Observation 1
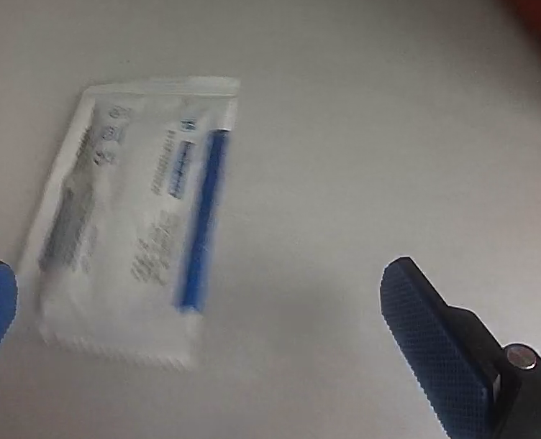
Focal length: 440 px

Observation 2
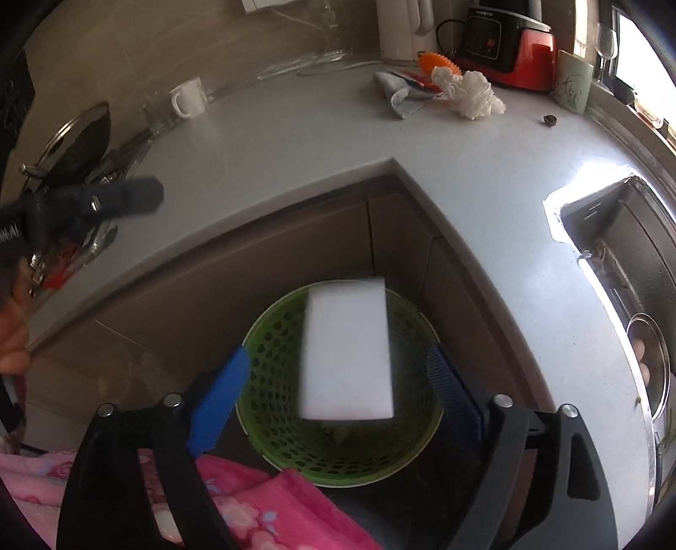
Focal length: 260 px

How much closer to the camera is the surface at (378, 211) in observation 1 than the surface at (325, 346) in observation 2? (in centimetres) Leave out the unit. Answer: 5
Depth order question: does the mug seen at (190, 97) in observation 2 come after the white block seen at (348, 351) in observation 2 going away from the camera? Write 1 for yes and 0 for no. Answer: 1
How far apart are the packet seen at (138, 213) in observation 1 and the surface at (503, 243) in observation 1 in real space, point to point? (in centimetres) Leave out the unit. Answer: 13
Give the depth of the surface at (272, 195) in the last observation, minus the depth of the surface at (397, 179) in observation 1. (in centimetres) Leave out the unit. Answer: 9
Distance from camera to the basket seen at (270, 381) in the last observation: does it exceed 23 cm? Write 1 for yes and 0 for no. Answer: 1
